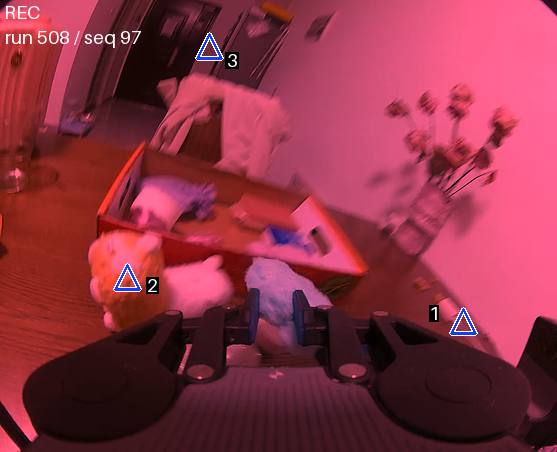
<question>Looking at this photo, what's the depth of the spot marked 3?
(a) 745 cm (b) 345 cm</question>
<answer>(b) 345 cm</answer>
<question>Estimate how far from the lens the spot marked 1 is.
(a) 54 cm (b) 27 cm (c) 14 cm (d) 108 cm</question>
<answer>(a) 54 cm</answer>
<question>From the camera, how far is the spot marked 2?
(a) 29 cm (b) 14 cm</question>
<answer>(b) 14 cm</answer>
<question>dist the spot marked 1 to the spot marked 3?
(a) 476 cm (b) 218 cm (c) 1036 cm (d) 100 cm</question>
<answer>(a) 476 cm</answer>
